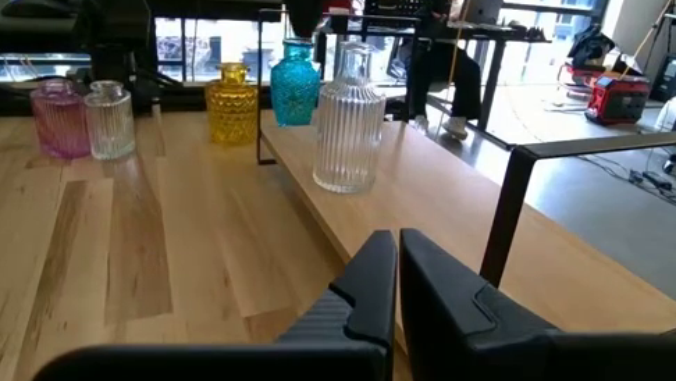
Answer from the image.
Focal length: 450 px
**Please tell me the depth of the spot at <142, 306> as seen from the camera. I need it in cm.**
32.8 cm.

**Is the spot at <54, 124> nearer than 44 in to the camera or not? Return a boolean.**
True

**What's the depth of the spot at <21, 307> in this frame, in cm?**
Roughly 31.6 cm.

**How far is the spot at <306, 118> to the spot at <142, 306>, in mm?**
About 406 mm apart.

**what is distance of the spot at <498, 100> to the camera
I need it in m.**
The depth is 4.255 m.

